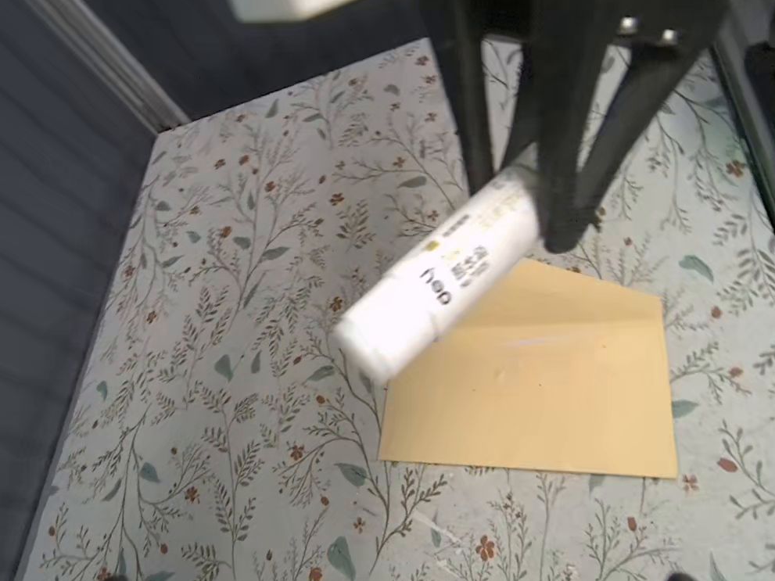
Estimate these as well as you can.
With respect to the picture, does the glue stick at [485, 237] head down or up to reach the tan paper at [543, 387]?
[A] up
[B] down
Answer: [B]
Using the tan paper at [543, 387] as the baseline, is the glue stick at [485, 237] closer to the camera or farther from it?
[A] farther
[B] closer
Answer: [B]
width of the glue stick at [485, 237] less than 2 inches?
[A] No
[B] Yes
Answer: [B]
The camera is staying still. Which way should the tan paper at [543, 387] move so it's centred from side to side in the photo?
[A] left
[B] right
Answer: [A]
